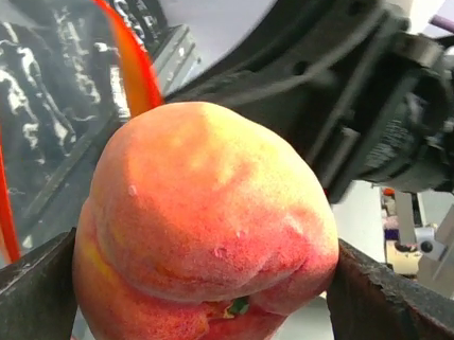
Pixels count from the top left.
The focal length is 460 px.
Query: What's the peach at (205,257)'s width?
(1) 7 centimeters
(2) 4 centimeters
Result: 1
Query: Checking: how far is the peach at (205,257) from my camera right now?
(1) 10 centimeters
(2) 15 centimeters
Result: 1
